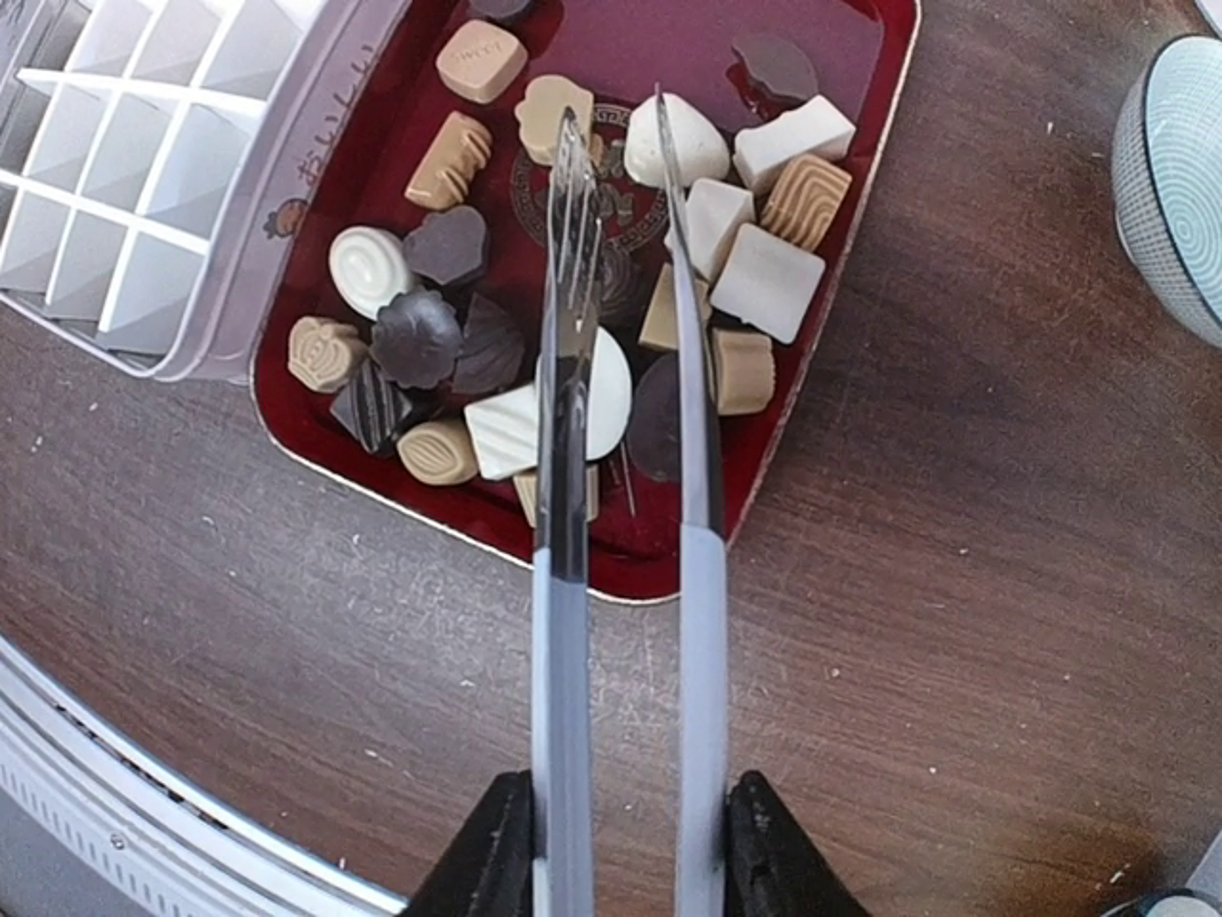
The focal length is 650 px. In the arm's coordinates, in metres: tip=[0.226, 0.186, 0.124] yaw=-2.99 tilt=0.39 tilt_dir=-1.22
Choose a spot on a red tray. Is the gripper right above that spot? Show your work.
Red tray: at (673, 42)
Where the gripper would land: (658, 607)
Offset right in the image ≈ 0.010 m
Offset up in the image ≈ 0.192 m
Image right, in the arm's axes = (cos(yaw), sin(yaw)) = (cos(-2.99), sin(-2.99)) = (-0.989, -0.151)
Image up, in the arm's axes = (-sin(yaw), cos(yaw)) = (0.151, -0.989)
Move = offset right · image right + offset up · image up = 0.010 · (-0.989, -0.151) + 0.192 · (0.151, -0.989) = (0.019, -0.191) m
Target = tip + move = (0.226, 0.186) + (0.019, -0.191) = (0.245, -0.005) m
Length of the move = √(0.019² + (-0.191)²) = 0.192 m
Lined up (within 0.02 m)? 0.192 ≥ 0.02, so no
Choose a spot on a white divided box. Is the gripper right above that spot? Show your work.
White divided box: at (134, 123)
Where the gripper would land: (658, 607)
Offset right in the image ≈ -0.184 m
Offset up in the image ≈ 0.177 m
Image right, in the arm's axes = (cos(yaw), sin(yaw)) = (cos(-2.99), sin(-2.99)) = (-0.989, -0.151)
Image up, in the arm's axes = (-sin(yaw), cos(yaw)) = (0.151, -0.989)
Move = offset right · image right + offset up · image up = -0.184 · (-0.989, -0.151) + 0.177 · (0.151, -0.989) = (0.209, -0.147) m
Target = tip + move = (0.226, 0.186) + (0.209, -0.147) = (0.435, 0.039) m
Length of the move = √(0.209² + (-0.147)²) = 0.256 m
Lined up (within 0.02 m)? 0.256 ≥ 0.02, so no
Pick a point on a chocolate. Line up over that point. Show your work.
Chocolate: at (417, 335)
Where the gripper would land: (658, 607)
Offset right in the image ≈ -0.070 m
Offset up in the image ≈ 0.088 m
Image right, in the arm's axes = (cos(yaw), sin(yaw)) = (cos(-2.99), sin(-2.99)) = (-0.989, -0.151)
Image up, in the arm's axes = (-sin(yaw), cos(yaw)) = (0.151, -0.989)
Move = offset right · image right + offset up · image up = -0.070 · (-0.989, -0.151) + 0.088 · (0.151, -0.989) = (0.083, -0.076) m
Target = tip + move = (0.226, 0.186) + (0.083, -0.076) = (0.309, 0.110) m
Length of the move = √(0.083² + (-0.076)²) = 0.113 m
Lined up before the move (within 0.02 m)? 0.113 ≥ 0.02, so no
